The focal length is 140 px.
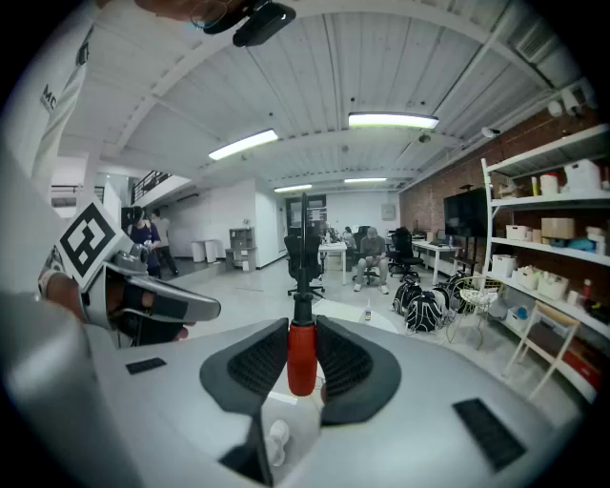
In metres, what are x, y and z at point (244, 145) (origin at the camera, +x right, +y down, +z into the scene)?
(-0.836, -1.424, 1.693)

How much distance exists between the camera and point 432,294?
112.1 cm

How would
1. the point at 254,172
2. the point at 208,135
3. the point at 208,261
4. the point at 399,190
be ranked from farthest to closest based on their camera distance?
the point at 399,190 > the point at 208,261 > the point at 254,172 > the point at 208,135

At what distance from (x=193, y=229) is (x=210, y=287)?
106.46 inches

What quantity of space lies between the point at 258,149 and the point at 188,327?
10.156 ft

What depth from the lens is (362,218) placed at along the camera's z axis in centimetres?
501.9

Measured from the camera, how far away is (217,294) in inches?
90.93

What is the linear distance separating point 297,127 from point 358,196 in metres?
3.72

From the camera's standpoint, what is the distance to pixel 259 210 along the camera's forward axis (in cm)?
388.5

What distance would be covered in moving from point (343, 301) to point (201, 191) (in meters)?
5.01

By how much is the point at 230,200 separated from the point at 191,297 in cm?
441.4

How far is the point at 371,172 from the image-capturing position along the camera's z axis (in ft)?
11.74

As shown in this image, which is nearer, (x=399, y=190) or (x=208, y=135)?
(x=208, y=135)

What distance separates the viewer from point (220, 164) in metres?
2.52

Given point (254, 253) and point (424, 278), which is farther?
point (254, 253)

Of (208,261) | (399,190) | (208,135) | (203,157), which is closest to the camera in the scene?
(208,135)

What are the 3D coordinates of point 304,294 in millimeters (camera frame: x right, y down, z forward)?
(0, 36, 105)

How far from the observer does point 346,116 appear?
164.5 cm

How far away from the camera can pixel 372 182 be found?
4199 mm

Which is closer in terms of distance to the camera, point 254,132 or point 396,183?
point 254,132

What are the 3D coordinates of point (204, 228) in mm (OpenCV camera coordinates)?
(-3168, -590, 4037)

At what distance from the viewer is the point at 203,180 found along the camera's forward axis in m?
3.15

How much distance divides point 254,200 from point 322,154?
210.5cm
